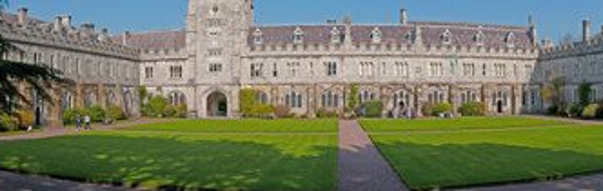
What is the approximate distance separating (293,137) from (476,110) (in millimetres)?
31629

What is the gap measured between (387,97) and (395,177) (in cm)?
4291

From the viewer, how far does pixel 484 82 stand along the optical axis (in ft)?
192

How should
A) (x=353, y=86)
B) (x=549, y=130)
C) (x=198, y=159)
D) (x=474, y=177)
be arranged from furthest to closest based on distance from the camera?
1. (x=353, y=86)
2. (x=549, y=130)
3. (x=198, y=159)
4. (x=474, y=177)

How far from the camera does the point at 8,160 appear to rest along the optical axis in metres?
19.8

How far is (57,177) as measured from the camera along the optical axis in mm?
16403

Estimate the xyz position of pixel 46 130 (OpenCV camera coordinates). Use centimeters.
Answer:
(-1710, 234, 3953)

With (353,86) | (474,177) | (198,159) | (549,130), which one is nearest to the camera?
(474,177)

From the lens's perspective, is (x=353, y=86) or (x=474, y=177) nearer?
(x=474, y=177)

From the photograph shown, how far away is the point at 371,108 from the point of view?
180 ft

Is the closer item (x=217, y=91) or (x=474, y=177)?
(x=474, y=177)

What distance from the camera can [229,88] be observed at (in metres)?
58.6

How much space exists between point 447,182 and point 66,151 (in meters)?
15.6

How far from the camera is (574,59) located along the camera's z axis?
53689 mm

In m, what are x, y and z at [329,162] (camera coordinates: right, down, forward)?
(1.00, 2.23, 18.06)

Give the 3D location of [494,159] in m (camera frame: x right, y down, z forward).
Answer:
(6.58, 2.15, 17.71)

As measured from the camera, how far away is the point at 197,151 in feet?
72.0

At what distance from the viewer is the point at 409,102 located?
57734 millimetres

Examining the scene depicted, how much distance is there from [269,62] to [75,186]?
44.4 m

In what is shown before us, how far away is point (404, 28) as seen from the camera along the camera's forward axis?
6111 centimetres

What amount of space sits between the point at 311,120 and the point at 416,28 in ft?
63.6

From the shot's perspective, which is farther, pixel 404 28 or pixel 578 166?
pixel 404 28

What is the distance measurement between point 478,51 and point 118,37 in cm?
4175
